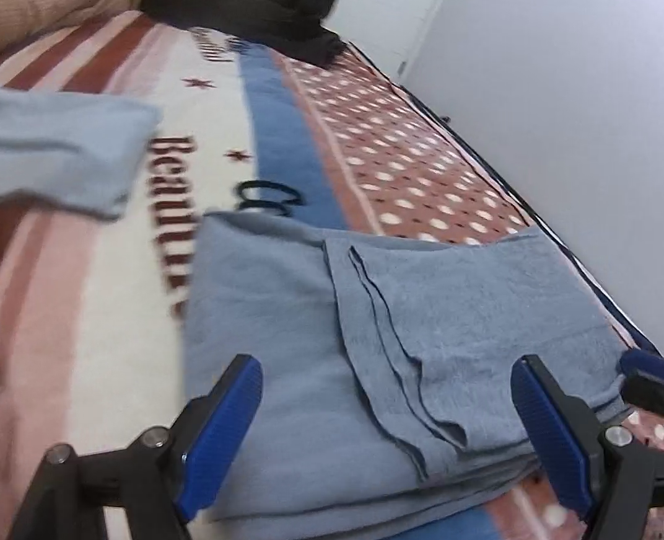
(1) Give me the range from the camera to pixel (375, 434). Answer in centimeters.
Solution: approximately 16.8 centimeters
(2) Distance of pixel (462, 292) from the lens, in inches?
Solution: approximately 9.9 inches
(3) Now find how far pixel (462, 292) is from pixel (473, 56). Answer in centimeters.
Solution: approximately 240.1 centimeters
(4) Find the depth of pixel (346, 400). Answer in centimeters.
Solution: approximately 18.3 centimeters
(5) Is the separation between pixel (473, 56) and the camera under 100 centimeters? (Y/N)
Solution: N
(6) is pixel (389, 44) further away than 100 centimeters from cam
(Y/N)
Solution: Y
